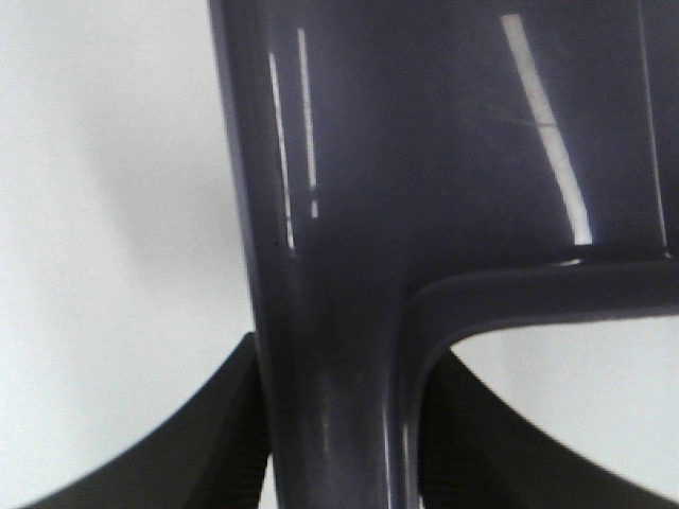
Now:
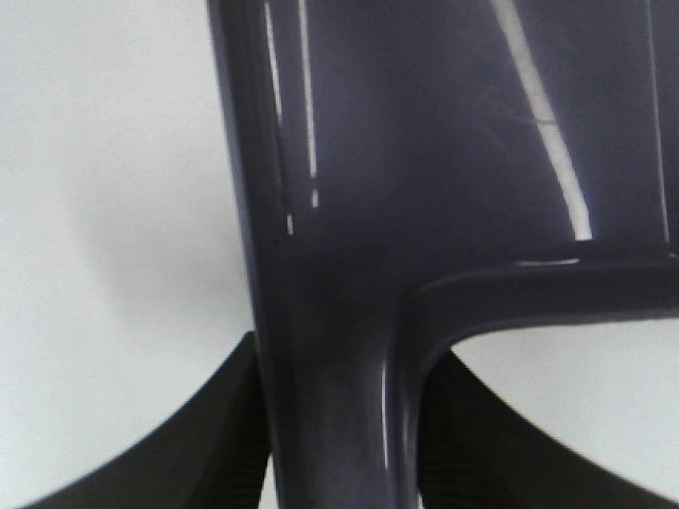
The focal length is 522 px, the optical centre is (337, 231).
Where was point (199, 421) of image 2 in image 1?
on the gripper
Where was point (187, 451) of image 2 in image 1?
on the gripper
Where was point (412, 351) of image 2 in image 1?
on the gripper
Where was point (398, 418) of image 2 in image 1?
moved
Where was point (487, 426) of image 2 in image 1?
on the gripper
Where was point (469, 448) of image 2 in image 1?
on the gripper
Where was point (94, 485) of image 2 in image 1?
on the gripper
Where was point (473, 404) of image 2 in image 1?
on the gripper
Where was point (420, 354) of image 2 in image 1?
on the gripper
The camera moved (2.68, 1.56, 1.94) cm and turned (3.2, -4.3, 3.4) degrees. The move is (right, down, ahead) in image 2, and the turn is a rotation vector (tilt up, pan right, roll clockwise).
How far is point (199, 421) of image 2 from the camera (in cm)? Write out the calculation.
Same point in image 1: it moves with the camera, so can't triangulate
Estimated depth ≈ 8.1 cm
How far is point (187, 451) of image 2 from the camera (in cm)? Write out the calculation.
Same point in image 1: it moves with the camera, so can't triangulate
Estimated depth ≈ 7.2 cm
